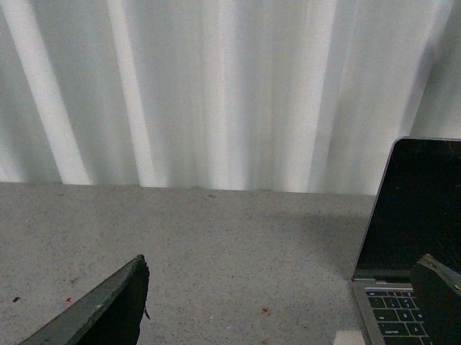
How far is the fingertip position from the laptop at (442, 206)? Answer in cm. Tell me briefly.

The laptop at (442, 206) lies roughly 33.7 centimetres from the fingertips.

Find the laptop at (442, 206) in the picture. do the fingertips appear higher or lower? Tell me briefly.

The fingertips are lower in the picture.

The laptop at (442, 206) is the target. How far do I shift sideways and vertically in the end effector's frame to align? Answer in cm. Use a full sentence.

It's 21.0 centimetres to the right and 12.0 centimetres down in the gripper's frame.

